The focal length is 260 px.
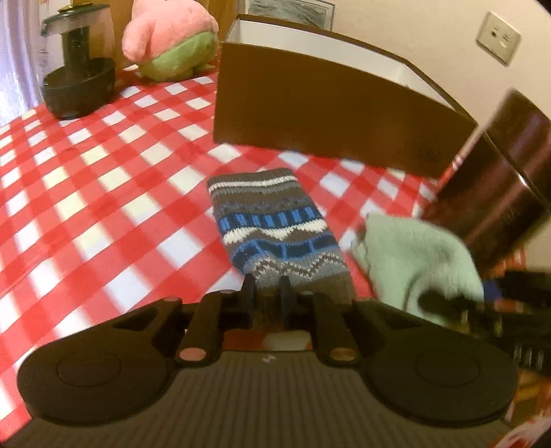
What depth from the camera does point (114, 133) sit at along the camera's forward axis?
0.856ft

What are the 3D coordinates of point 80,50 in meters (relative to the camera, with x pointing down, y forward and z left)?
(-0.223, 0.218, 0.250)

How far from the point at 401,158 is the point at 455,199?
0.126m

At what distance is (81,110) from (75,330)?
0.948 feet

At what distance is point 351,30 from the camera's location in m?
0.450

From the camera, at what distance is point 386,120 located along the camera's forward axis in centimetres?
25.4

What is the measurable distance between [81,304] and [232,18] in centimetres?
64.5

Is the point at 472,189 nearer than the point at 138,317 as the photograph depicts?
No

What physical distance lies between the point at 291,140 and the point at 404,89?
14.1 centimetres

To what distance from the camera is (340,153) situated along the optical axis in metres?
0.296

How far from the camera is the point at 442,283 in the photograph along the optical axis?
13.9 centimetres

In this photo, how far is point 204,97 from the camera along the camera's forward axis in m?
0.337

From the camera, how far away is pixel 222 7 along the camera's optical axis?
437 mm

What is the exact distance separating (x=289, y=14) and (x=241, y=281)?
1.719 feet

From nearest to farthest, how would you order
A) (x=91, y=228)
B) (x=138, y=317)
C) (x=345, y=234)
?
1. (x=138, y=317)
2. (x=91, y=228)
3. (x=345, y=234)

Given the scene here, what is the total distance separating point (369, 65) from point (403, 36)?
0.423 ft

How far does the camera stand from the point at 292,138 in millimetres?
277

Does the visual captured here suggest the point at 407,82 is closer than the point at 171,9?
No

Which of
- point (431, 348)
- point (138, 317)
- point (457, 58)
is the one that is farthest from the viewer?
point (457, 58)

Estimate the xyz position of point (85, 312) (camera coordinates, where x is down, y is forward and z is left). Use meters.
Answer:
(0.067, 0.142, 0.130)

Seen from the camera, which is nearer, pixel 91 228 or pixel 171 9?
pixel 91 228

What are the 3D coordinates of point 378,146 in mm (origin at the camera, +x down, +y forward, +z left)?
(-87, 286, -135)

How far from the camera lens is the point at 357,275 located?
20.7 cm
